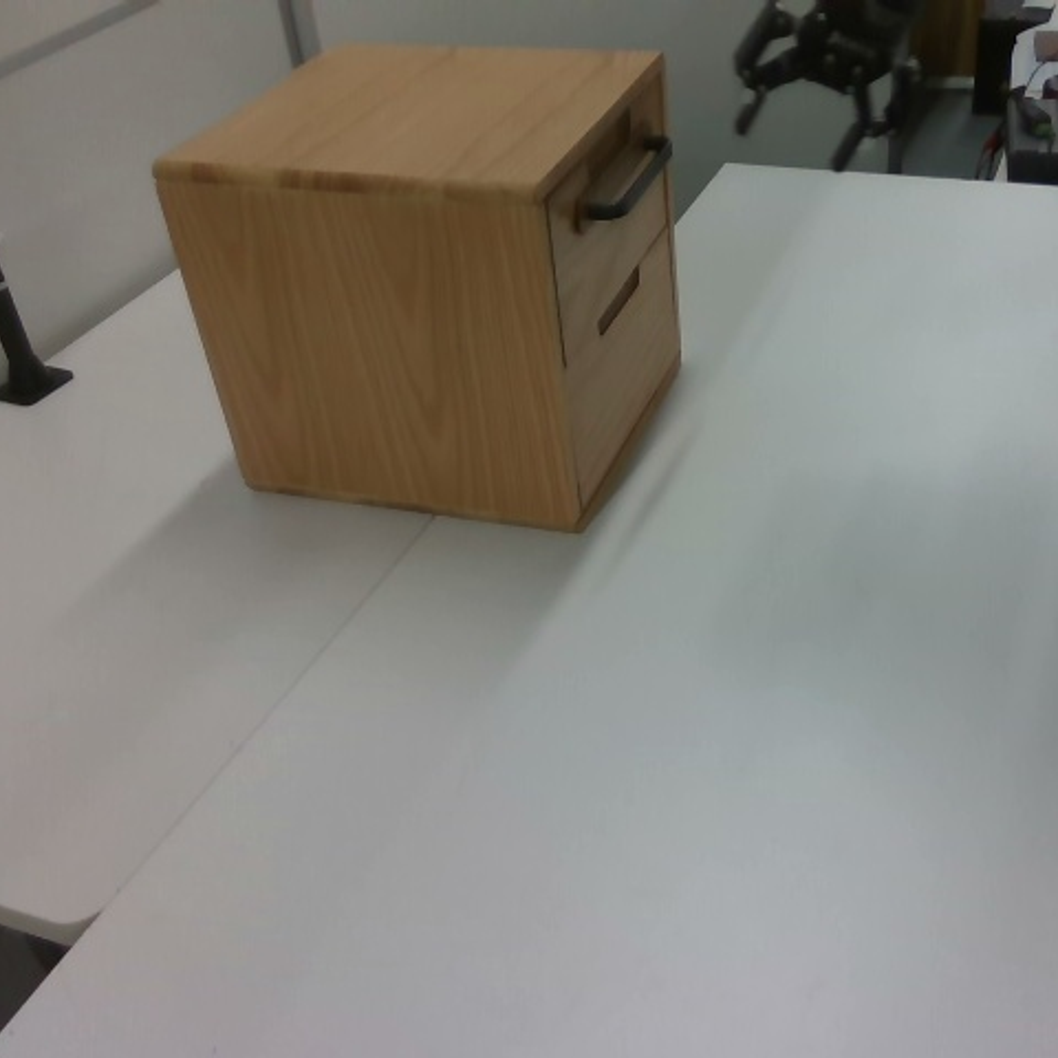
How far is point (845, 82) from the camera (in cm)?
108.6
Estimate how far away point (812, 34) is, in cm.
105.7
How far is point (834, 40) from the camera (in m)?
1.06
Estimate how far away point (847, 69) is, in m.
1.08
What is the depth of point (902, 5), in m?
1.02
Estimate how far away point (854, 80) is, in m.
1.08
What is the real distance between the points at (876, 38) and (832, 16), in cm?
3.8
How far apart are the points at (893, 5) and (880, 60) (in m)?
0.06
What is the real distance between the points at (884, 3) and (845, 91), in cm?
8.8
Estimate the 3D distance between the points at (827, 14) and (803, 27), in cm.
2.5
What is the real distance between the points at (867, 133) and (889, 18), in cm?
11.0
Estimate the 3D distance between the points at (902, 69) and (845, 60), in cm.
5.1
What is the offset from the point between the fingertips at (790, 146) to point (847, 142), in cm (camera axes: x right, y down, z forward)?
4.8, -0.3, -0.3
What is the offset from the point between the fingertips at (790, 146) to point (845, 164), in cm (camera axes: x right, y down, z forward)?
4.7, 1.4, 0.2
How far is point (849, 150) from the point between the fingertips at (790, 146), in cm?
5.0
